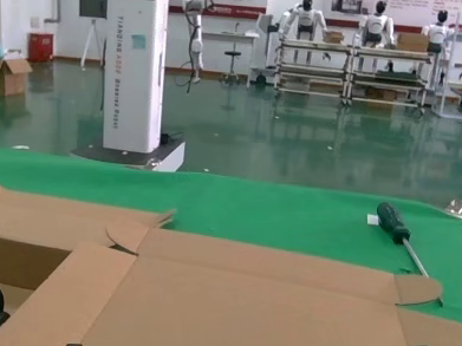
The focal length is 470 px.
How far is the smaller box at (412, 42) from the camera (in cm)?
589.8
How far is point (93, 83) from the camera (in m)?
6.15
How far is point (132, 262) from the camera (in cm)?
41.2
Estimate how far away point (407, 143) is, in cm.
450.4
